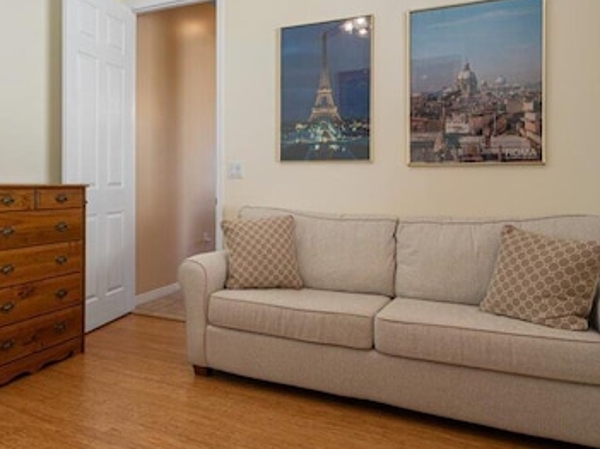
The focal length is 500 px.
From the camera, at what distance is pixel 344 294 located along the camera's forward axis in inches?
114

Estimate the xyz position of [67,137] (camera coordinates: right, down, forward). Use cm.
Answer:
(-155, -58, 310)

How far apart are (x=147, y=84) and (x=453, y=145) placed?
257cm

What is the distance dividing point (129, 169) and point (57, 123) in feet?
2.27

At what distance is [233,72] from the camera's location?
11.6 feet

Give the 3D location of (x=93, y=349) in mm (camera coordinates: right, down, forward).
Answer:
(-1332, 796, 3115)

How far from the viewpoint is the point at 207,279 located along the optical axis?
109 inches

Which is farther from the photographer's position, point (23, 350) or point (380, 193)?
point (380, 193)

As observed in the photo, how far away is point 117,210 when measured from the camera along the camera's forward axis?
3664mm

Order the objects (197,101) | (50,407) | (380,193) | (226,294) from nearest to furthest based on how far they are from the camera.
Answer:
(50,407) → (226,294) → (380,193) → (197,101)

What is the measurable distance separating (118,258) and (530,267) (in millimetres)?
2716

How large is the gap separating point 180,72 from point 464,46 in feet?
8.73

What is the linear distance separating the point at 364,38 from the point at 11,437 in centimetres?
290

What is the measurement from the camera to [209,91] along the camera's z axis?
16.2ft

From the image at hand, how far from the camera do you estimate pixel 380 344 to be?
2463 mm

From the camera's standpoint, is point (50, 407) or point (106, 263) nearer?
point (50, 407)

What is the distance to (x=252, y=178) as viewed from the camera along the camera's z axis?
11.7 feet

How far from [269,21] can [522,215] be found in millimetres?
2014

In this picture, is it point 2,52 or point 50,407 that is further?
point 2,52

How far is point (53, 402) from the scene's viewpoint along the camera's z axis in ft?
7.68

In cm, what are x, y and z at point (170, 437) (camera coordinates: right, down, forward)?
(-56, 89, 212)

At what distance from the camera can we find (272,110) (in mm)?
3470

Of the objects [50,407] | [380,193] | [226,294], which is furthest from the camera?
[380,193]
